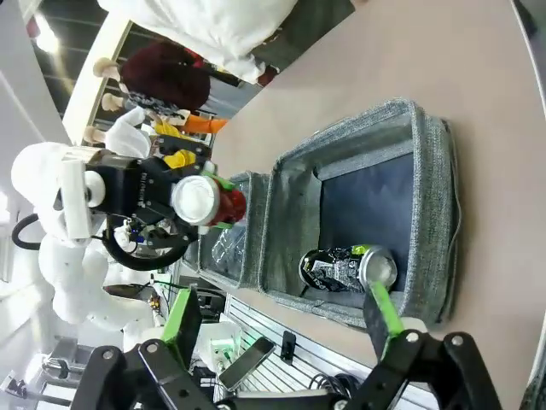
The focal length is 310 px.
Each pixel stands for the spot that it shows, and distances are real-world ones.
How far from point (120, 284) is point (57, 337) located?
367.4 cm

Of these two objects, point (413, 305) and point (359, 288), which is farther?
point (359, 288)

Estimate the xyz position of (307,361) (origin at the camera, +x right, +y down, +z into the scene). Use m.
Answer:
(0.079, 0.350, 0.660)

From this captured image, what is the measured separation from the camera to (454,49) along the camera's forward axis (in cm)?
29.6

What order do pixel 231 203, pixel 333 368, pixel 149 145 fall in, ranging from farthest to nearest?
pixel 149 145 > pixel 333 368 > pixel 231 203

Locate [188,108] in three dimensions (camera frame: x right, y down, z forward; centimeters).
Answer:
(-64.2, -78.0, 220.8)

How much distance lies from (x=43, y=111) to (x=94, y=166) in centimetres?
381.3

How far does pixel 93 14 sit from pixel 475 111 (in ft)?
12.868

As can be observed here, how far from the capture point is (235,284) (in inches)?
22.21

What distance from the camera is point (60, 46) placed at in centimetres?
275.9

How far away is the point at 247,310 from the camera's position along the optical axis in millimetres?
1008

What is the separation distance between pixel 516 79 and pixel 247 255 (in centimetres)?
47.1

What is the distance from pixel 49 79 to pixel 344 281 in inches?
160.14

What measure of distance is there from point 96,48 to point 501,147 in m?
4.341

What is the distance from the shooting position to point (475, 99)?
269 millimetres

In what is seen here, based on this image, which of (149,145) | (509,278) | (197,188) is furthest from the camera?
(149,145)

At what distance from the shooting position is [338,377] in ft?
1.820

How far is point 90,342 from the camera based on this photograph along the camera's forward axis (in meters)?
4.447

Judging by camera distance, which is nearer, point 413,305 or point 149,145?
point 413,305

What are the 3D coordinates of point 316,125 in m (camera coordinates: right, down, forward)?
(0.080, -0.161, 0.565)

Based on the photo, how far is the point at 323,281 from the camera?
40.6cm

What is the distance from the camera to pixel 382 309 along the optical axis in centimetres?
11.3

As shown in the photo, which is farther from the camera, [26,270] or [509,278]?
[26,270]
